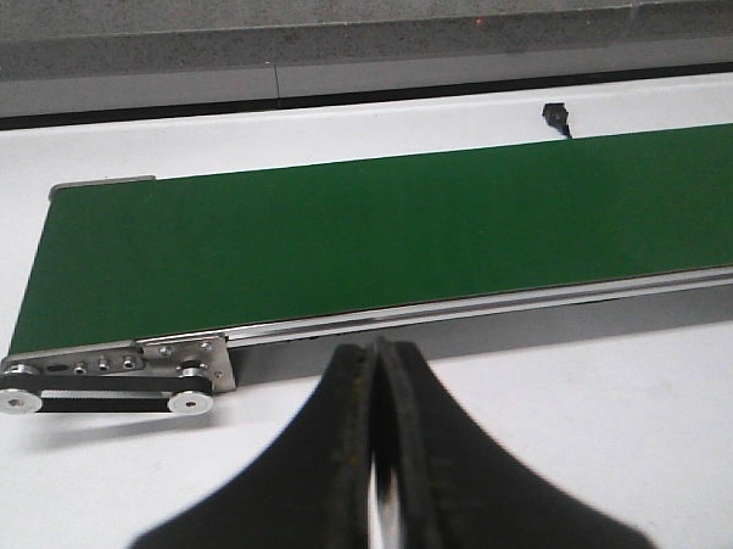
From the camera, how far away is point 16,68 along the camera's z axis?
0.568 m

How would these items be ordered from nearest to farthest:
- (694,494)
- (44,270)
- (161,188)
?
1. (694,494)
2. (44,270)
3. (161,188)

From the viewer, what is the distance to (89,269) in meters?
0.407

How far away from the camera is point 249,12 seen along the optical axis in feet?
1.896

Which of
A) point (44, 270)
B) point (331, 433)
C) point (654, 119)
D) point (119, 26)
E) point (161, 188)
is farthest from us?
point (654, 119)

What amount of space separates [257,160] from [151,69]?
137 millimetres

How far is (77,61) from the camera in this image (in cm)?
57.0

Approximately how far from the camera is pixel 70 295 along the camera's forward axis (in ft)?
1.292

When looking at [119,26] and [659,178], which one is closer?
[659,178]

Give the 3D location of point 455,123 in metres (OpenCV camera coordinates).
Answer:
(0.095, -0.160, 0.624)

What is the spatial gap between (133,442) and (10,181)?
1.027 feet

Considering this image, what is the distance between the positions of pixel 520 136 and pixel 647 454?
336 mm

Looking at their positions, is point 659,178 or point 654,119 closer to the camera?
point 659,178

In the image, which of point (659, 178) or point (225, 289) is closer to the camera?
point (225, 289)

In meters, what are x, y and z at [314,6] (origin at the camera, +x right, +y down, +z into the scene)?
(-0.052, -0.268, 0.588)

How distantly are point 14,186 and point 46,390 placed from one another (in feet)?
0.955

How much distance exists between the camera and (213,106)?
0.633 meters

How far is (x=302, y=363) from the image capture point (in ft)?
1.447

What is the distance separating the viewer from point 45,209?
1.779ft

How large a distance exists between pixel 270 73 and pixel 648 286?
1.354 feet

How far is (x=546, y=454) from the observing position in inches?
15.59

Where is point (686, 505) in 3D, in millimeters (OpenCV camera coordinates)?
(196, 142, 375)

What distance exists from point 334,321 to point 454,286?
0.273ft
